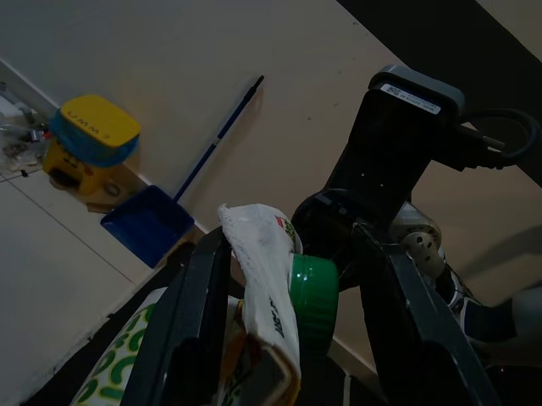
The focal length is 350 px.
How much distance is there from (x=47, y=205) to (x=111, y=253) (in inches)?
9.55

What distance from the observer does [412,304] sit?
71 mm

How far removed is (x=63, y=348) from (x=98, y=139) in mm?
592

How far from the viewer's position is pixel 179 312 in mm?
70

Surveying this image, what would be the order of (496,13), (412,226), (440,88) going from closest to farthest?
(440,88)
(412,226)
(496,13)

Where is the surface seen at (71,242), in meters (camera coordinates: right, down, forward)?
(-0.605, 0.129, 1.039)

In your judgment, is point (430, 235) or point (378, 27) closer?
point (430, 235)

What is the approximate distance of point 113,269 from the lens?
1061mm

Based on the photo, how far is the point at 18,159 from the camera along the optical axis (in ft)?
3.608

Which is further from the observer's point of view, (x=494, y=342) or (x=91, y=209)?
(x=91, y=209)

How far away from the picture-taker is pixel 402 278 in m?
0.078

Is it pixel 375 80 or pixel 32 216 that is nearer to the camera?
pixel 375 80

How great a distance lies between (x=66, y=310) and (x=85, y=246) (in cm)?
21.4

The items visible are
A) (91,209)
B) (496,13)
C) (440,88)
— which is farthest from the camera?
(91,209)

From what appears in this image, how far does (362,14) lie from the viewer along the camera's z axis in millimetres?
955

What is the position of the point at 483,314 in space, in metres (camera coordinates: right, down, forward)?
(0.209, 0.114, 0.339)

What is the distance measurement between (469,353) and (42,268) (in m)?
1.109

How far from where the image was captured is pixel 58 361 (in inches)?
32.98

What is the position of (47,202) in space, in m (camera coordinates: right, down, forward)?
(-0.704, 0.010, 1.077)

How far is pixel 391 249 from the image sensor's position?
3.52 inches

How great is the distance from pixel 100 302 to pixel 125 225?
303 mm

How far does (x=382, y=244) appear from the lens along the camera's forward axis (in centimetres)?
9.2

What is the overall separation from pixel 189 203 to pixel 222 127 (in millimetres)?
330
